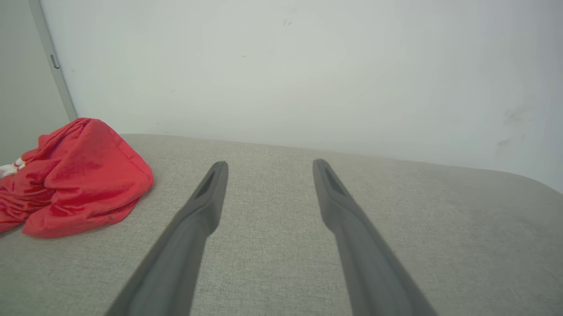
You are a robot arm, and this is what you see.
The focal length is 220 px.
The vertical metal strip at 53,62 appears at a camera distance of fifty-eight centimetres.
The garment at 75,180 appears at a camera distance of twenty-five centimetres.
Looking through the camera, point 436,136 is about sixty-eight centimetres away.
Checking point 278,150 against point 46,238, the farther from the camera turns out to be point 278,150.
